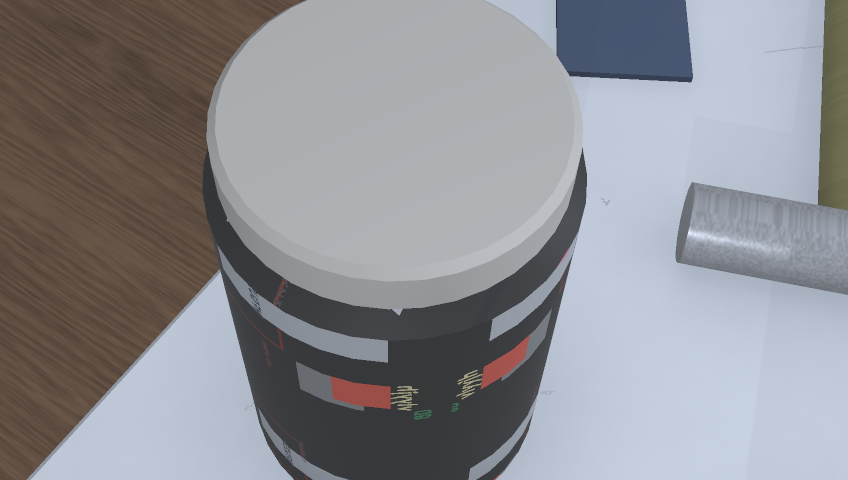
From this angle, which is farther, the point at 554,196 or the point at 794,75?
the point at 794,75

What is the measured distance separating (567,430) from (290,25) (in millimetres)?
160

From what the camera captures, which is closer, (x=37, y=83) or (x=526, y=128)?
(x=526, y=128)

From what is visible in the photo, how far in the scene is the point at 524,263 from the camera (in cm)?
23.3

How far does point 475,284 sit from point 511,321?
2.0 centimetres

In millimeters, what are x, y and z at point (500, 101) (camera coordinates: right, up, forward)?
(16, 29, 239)

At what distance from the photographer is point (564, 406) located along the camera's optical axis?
0.352 m

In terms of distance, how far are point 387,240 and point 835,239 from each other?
19.0 centimetres

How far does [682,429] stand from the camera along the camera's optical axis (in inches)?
13.72

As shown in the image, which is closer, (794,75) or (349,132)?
(349,132)

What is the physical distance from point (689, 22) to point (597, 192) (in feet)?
0.292

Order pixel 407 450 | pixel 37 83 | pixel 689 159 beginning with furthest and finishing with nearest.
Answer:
pixel 37 83 > pixel 689 159 > pixel 407 450

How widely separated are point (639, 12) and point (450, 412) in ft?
0.732

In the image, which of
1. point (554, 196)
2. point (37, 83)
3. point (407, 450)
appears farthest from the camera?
point (37, 83)

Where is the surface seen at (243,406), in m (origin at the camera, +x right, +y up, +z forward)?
(-0.055, -0.051, 0.350)

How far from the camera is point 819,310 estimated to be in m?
0.371

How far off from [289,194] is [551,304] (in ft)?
0.224

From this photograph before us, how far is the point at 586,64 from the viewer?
421 mm

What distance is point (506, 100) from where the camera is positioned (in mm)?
240

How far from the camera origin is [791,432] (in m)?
0.349

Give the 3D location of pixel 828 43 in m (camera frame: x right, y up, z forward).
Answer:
(0.145, 0.070, 0.411)

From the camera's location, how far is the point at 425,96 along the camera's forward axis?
9.44 inches

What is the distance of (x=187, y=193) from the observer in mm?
1245
